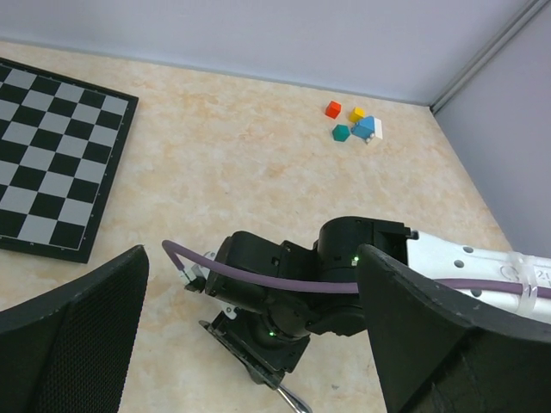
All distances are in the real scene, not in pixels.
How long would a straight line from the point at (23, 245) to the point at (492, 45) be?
1.066 m
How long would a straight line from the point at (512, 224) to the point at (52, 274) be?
0.959 m
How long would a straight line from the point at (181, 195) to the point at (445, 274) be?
0.415 m
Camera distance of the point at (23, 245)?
0.429 m
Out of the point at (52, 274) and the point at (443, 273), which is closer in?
the point at (443, 273)
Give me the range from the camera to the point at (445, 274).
0.278 m
